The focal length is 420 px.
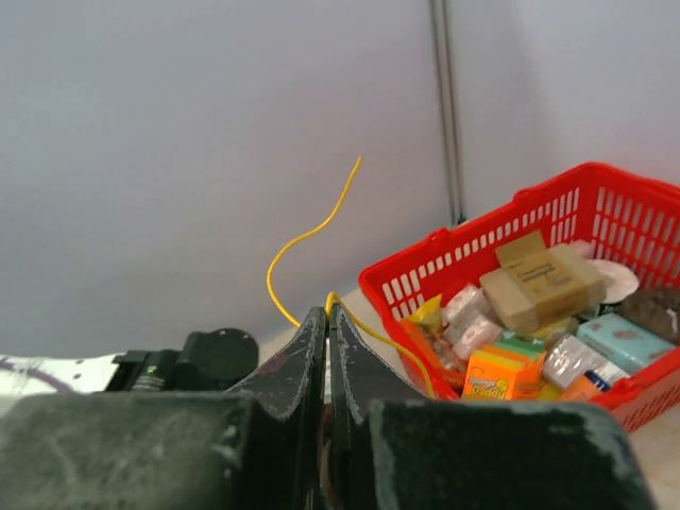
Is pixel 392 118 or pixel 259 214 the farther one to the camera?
pixel 392 118

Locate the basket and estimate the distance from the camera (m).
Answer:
[457, 250], 0.647 m

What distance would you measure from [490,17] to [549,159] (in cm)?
27.0

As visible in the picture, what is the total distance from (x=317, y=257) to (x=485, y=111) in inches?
17.89

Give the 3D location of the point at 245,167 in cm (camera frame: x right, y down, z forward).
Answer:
(-16.6, -16.1, 73.6)

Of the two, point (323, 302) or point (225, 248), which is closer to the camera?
point (225, 248)

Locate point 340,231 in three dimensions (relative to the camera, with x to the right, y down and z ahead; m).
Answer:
(0.001, -0.059, 0.904)

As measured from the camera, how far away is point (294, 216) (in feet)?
2.726

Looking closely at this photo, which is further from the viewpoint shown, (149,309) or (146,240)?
(149,309)

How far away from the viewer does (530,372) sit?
0.543m

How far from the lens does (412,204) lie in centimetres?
97.6

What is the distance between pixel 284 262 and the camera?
0.868 metres

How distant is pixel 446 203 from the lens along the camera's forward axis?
103.1 cm

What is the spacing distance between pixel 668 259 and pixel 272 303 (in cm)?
71.5

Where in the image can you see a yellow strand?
(285, 248)

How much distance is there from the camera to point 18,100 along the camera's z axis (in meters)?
0.543

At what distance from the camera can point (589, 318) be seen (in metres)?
0.618

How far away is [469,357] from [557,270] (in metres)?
0.188

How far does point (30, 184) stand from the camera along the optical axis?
0.589m
